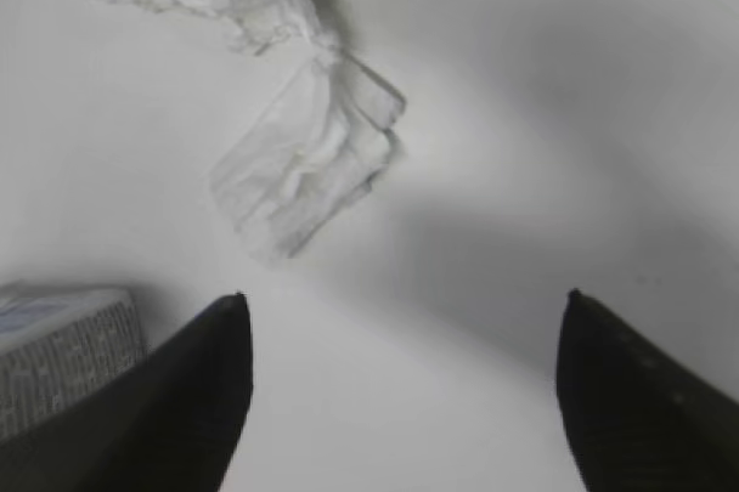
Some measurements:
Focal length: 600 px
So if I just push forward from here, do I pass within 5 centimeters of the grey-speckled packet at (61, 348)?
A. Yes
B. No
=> B
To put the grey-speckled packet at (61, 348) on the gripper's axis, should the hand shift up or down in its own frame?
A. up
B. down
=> B
